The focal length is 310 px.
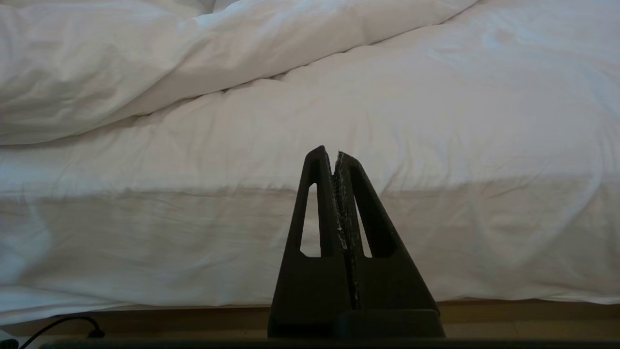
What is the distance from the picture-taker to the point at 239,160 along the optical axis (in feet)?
1.180

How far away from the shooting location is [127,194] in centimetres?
36.1

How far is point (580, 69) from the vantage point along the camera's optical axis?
46.3 cm

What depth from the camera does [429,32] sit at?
0.574 m

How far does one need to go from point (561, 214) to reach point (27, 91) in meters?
0.599

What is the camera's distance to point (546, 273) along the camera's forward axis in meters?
0.416

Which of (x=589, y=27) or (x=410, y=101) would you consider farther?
(x=589, y=27)

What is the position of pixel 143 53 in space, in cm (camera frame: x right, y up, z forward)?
(-19.0, 14.3, 35.8)

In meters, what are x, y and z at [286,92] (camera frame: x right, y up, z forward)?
(-0.032, 0.114, 0.421)

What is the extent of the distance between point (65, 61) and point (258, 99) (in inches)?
8.21

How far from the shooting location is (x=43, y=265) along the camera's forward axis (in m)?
0.425

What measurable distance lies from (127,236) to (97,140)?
12.3 cm

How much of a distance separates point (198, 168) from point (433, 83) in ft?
1.114

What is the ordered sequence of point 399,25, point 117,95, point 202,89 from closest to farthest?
point 117,95 < point 202,89 < point 399,25

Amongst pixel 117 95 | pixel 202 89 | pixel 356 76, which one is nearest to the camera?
pixel 117 95

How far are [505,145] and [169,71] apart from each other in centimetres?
39.9

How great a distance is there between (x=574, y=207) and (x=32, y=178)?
630mm

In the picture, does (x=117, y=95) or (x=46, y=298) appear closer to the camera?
(x=117, y=95)

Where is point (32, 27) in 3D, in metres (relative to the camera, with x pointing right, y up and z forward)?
(-0.292, 0.158, 0.330)

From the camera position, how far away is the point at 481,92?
0.429 metres

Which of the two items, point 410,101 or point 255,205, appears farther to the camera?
point 410,101

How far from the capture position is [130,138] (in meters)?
0.372

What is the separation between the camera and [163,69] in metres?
0.354
